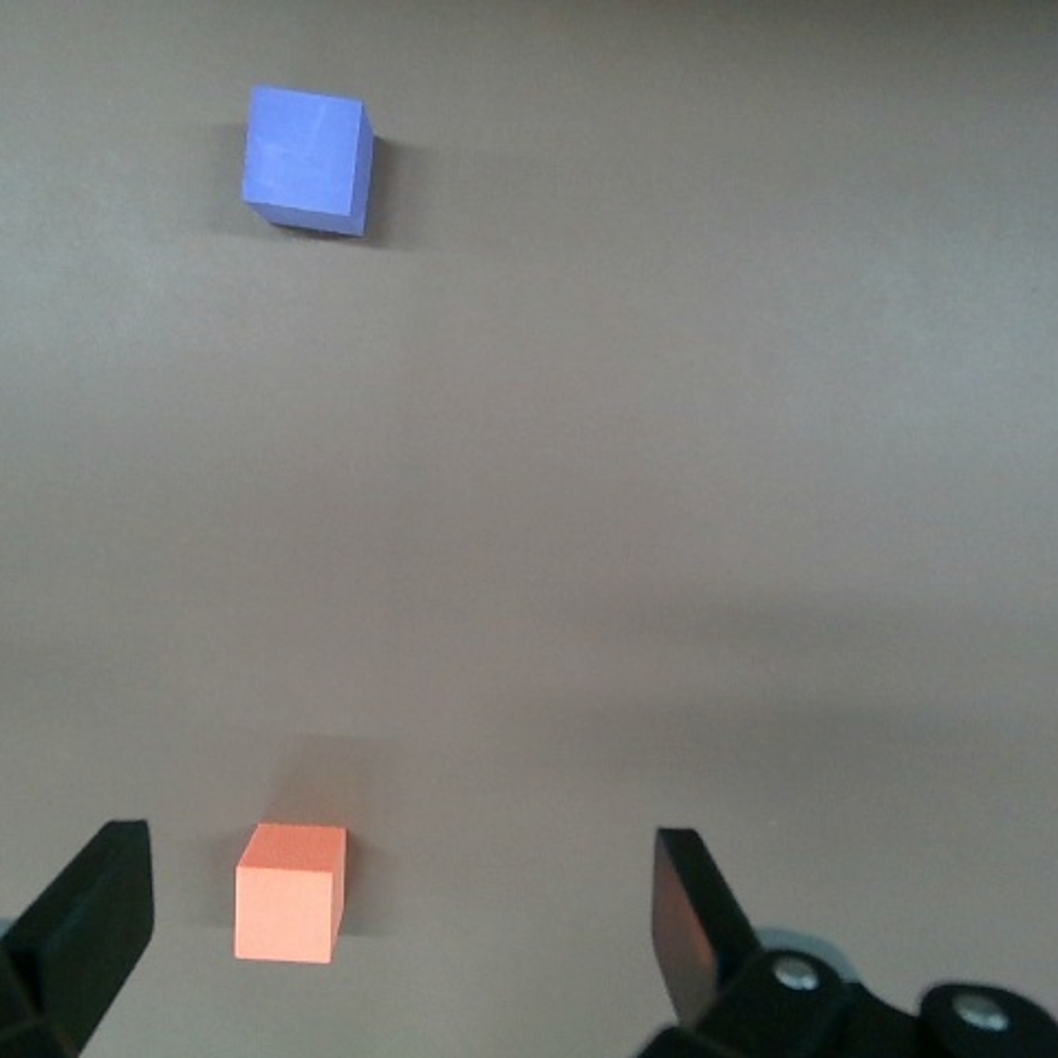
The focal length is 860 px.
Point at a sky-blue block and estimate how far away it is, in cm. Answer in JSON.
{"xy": [307, 142], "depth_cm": 45.1}
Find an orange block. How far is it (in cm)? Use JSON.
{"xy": [292, 865], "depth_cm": 53.3}
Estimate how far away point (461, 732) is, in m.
0.57
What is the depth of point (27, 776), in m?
0.57
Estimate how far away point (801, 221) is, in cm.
51.6
